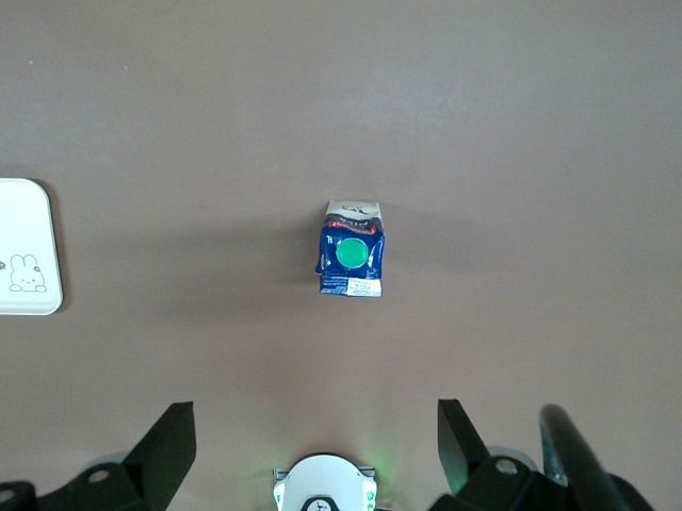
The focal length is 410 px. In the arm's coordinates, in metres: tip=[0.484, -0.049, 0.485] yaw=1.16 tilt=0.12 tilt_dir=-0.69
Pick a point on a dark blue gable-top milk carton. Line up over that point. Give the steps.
Dark blue gable-top milk carton: pixel (352, 238)
Where the gripper would land: (339, 251)
Gap right in the picture: about 0.013 m
Gap up in the picture: about 0.012 m
Picture right, in the arm's axes = (cos(yaw), sin(yaw)) = (cos(1.16), sin(1.16)) = (0.399, 0.917)
Picture up, in the arm's axes = (-sin(yaw), cos(yaw)) = (-0.917, 0.399)
Move = gap right * picture right + gap up * picture up = 0.013 * (0.399, 0.917) + 0.012 * (-0.917, 0.399) = (-0.006, 0.017) m
New position = tip + move = (0.484, -0.049) + (-0.006, 0.017) = (0.478, -0.032) m
Distance to move = sqrt((-0.006)^2 + 0.017^2) = 0.018 m
Already lined up (within 0.02 m)? 0.018 < 0.02, so yes
